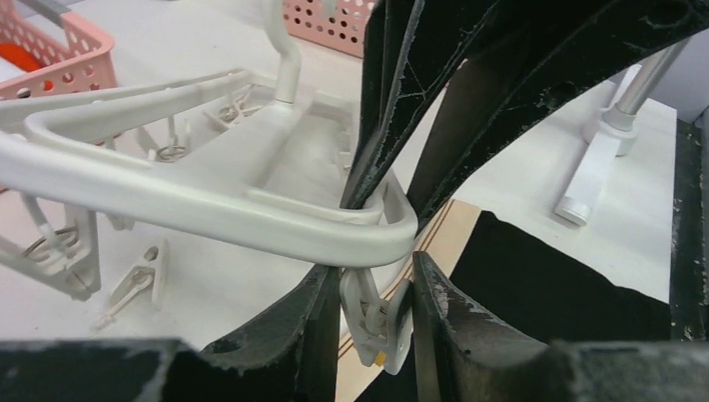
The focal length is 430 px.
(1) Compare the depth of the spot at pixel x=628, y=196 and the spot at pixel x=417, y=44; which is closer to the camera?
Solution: The spot at pixel x=417, y=44.
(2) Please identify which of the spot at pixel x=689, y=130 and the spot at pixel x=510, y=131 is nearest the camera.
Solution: The spot at pixel x=510, y=131.
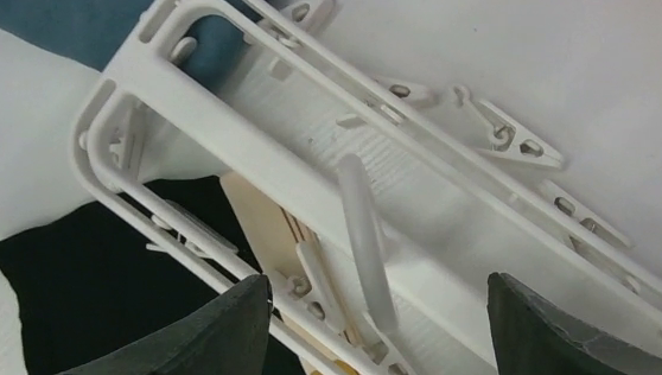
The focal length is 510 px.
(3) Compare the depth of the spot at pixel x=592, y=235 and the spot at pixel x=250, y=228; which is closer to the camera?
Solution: The spot at pixel x=592, y=235.
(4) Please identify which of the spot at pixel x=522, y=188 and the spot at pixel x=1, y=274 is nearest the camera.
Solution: The spot at pixel x=522, y=188.
